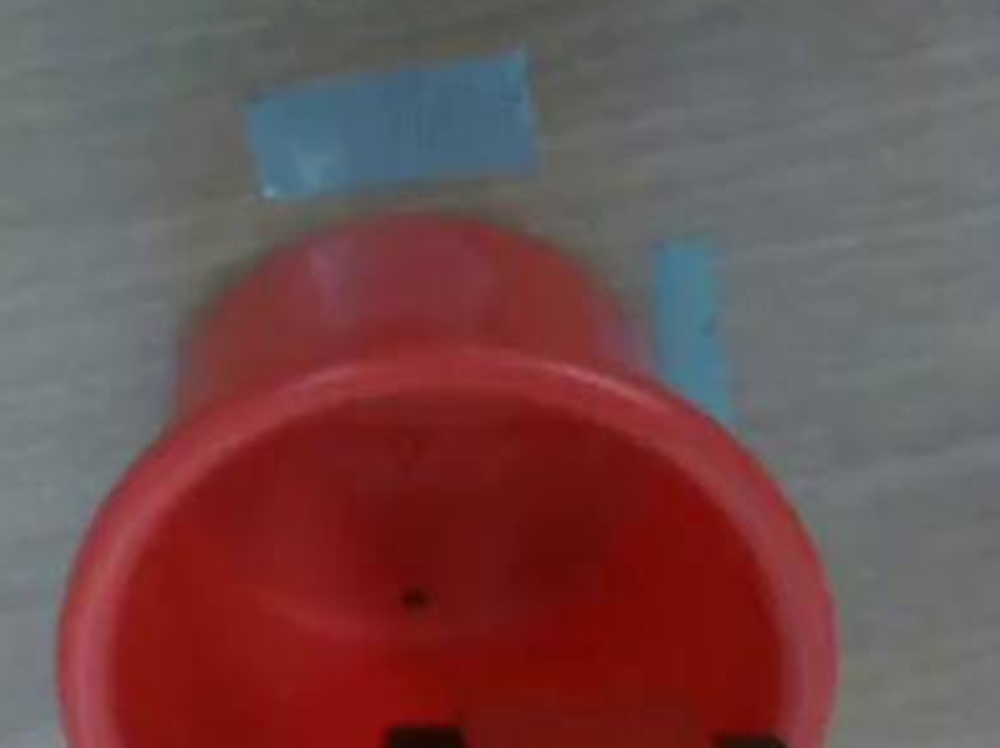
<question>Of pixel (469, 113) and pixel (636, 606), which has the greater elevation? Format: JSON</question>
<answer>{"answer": "pixel (636, 606)"}</answer>
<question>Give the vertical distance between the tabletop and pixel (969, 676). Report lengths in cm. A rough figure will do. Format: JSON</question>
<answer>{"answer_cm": 0}</answer>
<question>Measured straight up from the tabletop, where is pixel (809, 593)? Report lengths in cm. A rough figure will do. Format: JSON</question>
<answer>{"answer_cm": 8}</answer>
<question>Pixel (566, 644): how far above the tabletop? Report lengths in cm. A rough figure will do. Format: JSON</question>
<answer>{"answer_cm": 2}</answer>
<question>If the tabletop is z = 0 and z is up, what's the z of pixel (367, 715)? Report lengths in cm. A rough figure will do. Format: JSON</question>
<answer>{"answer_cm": 3}</answer>
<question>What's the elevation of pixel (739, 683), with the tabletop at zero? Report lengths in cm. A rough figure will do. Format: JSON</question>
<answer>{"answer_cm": 6}</answer>
